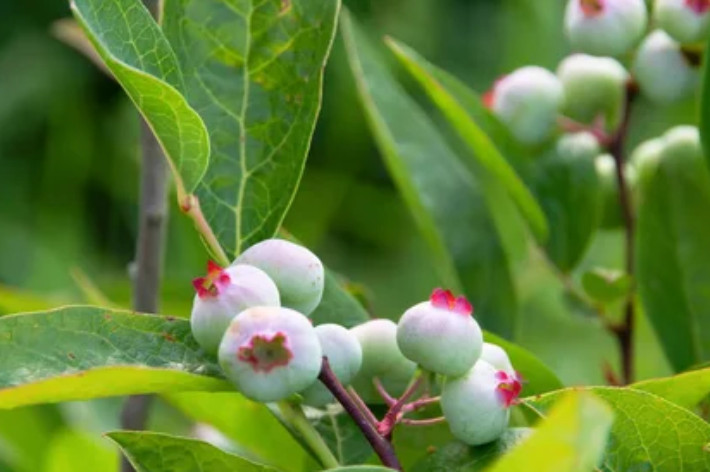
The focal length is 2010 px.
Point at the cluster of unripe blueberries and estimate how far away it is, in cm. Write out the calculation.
Pixel: (359, 354)
Edges: (193, 302), (517, 391)
Apparent size = √((517 − 193)² + (391 − 302)²) = 336 px
Real size ≈ 3.6 cm
Depth = focal length × real size ÷ apparent size = 2010 × 3.6 ÷ 336 = 21.5 cm
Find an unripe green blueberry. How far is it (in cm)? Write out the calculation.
Pixel: (271, 354)
Edges: (217, 350), (321, 357)
Apparent size = √((321 − 217)² + (357 − 350)²) = 104 px
Real size ≈ 1.1 cm
Depth = focal length × real size ÷ apparent size = 2010 × 1.1 ÷ 104 = 21.3 cm
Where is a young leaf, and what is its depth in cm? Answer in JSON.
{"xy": [57, 362], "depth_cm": 20.4}
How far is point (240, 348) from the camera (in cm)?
20.4
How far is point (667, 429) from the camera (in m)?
0.21
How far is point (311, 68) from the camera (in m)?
0.23
